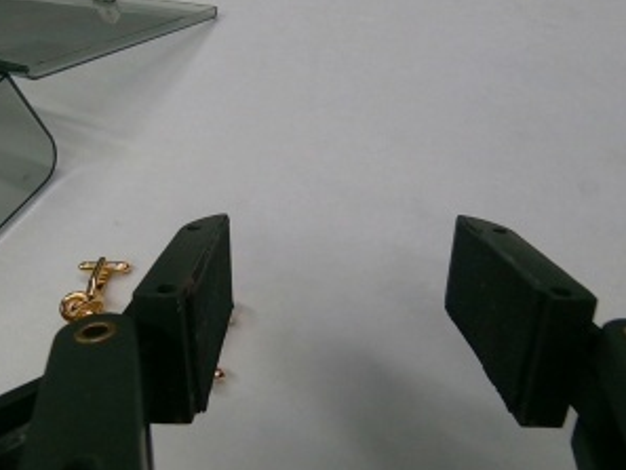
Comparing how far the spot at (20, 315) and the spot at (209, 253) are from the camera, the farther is the spot at (20, 315).
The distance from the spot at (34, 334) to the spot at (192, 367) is 4 in.
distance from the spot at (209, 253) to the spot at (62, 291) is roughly 4 in
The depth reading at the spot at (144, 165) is 7 in.
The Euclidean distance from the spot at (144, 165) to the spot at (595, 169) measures 7 in.
